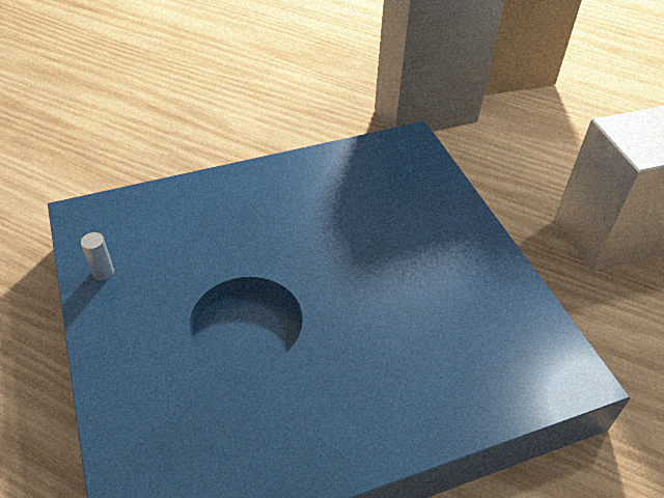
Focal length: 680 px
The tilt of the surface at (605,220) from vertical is 0 deg.
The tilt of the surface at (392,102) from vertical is 0 deg.
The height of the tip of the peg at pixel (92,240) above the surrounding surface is 0.021 m.
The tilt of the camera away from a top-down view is 42 deg.
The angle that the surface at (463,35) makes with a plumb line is 0 deg.
